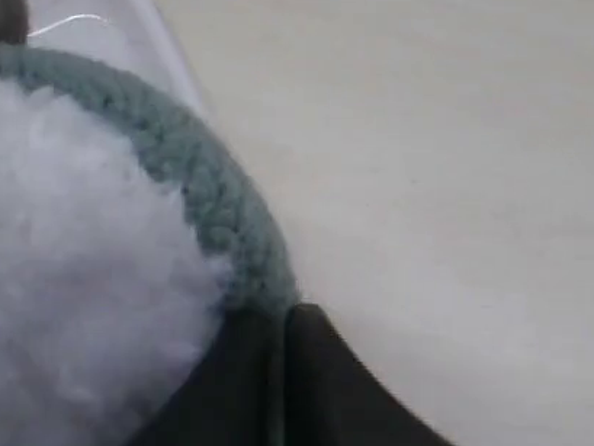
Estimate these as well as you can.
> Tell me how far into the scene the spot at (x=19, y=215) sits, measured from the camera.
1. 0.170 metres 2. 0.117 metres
2
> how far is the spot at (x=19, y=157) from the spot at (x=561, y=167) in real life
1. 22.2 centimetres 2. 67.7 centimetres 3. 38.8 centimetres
1
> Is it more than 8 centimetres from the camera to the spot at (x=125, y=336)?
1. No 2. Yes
2
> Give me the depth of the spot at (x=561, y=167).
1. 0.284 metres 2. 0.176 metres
1
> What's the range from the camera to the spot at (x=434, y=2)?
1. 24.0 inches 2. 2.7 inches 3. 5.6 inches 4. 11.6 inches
4
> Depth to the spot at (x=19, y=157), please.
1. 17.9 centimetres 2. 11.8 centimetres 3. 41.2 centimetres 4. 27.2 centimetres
2
